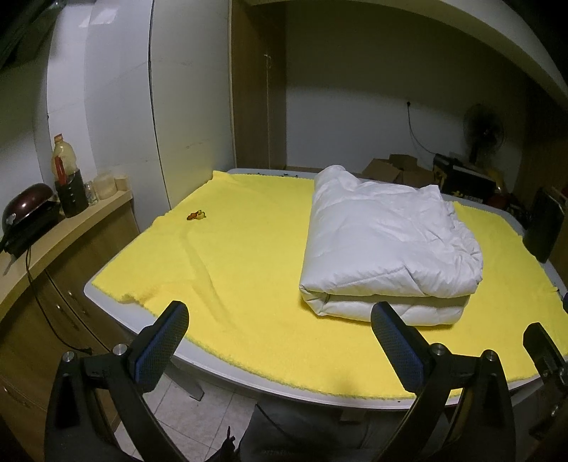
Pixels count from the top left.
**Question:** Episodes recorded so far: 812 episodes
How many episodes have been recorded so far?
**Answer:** A total of 812 episodes have been recorded so far.

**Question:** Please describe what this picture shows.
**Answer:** The picture shows a robot's black gripper fingers in front of a table with a yellow covering, on which a folded white padded item rests, with a wooden counter to the left and assorted objects in the background.

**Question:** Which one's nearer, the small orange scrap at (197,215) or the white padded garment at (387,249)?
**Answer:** the white padded garment

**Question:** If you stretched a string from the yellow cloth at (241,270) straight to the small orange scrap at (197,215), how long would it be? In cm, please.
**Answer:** ~25.7 cm

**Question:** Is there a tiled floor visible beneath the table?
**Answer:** Yes, it is visible.

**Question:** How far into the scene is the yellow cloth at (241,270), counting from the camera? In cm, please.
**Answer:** ~39.5 cm

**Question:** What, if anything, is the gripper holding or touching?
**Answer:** Nothing, as far as can be seen.

